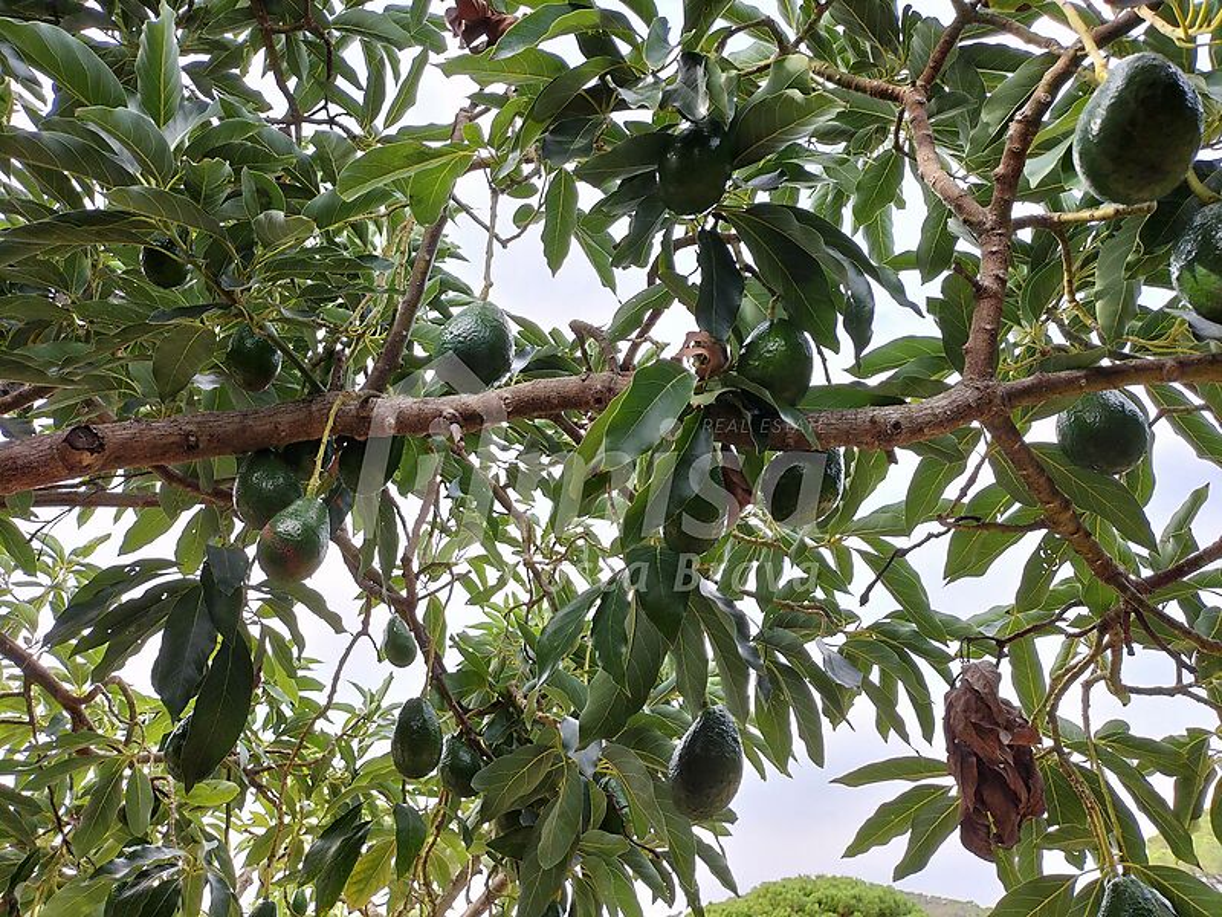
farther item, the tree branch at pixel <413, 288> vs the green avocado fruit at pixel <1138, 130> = the tree branch
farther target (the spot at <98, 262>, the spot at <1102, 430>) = the spot at <98, 262>
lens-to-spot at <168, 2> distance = 143.9 cm
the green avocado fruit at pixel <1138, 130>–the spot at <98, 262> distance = 96.9 cm
